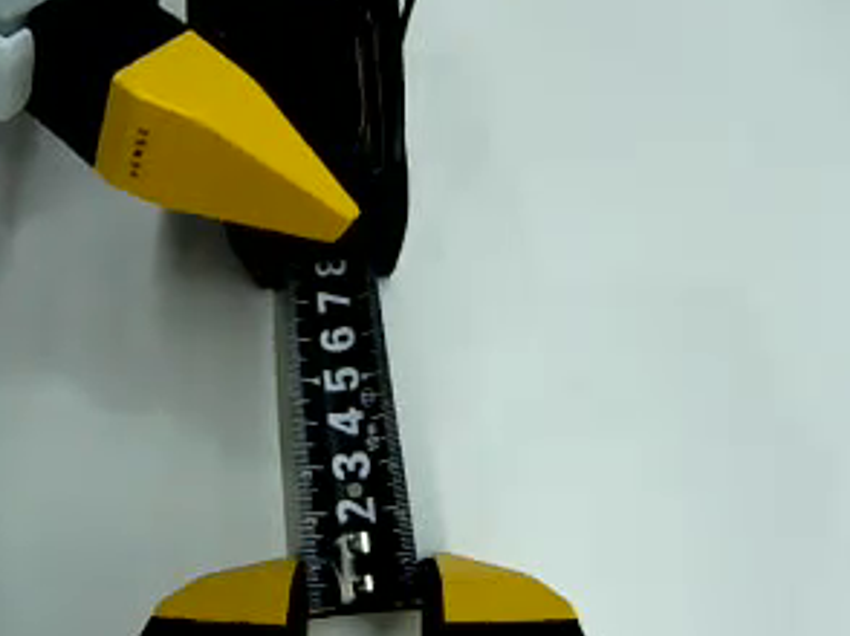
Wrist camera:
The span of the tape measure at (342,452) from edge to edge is 23mm.
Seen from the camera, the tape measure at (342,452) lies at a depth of 117mm.
